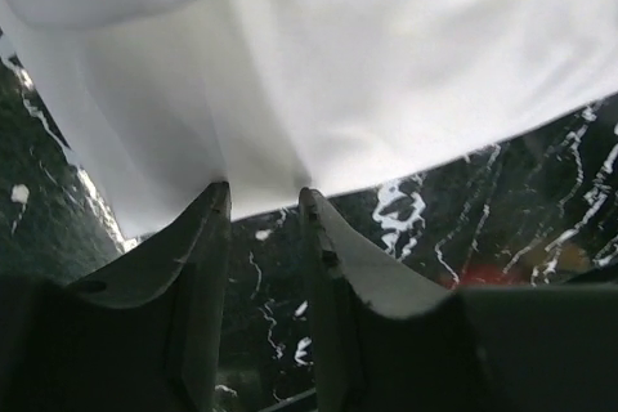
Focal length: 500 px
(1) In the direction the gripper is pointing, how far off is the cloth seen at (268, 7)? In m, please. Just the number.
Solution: 0.018
